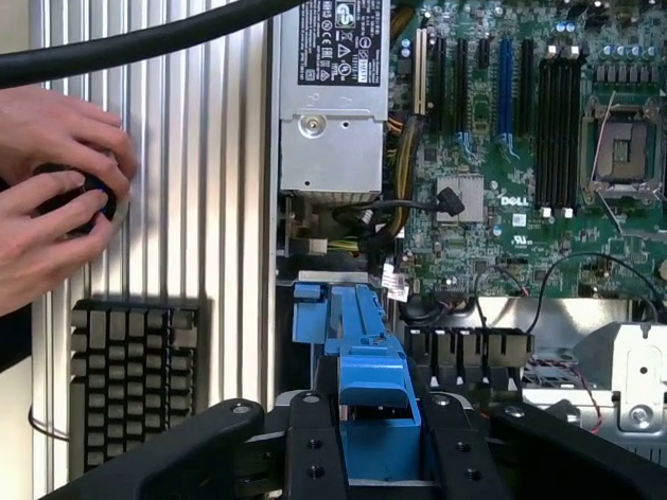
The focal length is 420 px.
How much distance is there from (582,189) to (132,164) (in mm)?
439

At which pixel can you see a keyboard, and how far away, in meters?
[134,375], 0.397 meters

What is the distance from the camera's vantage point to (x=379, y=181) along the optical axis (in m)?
0.256

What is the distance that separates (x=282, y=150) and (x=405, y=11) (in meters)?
0.172

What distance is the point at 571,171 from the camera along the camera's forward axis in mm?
397

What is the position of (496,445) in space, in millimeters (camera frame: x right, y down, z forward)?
(40, 48, 100)

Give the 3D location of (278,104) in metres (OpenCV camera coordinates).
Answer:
(-0.033, -0.088, 0.252)

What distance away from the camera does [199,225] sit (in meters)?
0.429

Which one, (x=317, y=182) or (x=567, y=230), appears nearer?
(x=317, y=182)

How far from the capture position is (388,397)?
4.23 inches

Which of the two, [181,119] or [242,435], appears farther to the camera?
[181,119]

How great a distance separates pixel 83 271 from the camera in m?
0.431

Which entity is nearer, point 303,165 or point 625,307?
point 303,165

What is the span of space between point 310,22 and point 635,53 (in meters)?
0.330

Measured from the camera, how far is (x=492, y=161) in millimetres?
402

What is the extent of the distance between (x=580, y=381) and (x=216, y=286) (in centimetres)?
34.5

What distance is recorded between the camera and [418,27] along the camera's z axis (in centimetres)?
39.5

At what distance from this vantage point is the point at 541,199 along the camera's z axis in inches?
15.69
